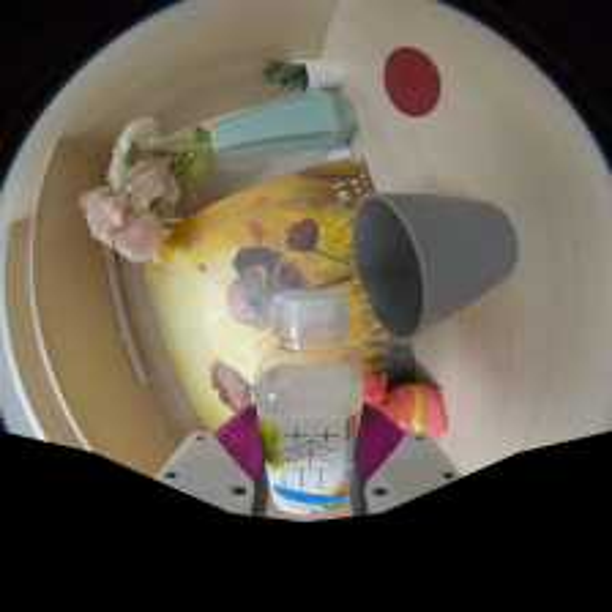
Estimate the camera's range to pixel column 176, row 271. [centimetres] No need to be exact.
34 cm
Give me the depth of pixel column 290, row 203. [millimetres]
308 mm
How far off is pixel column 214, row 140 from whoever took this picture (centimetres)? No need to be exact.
24 cm
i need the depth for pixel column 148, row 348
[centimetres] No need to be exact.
40 cm
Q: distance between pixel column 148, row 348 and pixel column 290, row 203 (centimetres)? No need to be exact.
39 cm
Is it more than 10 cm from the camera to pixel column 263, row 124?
yes
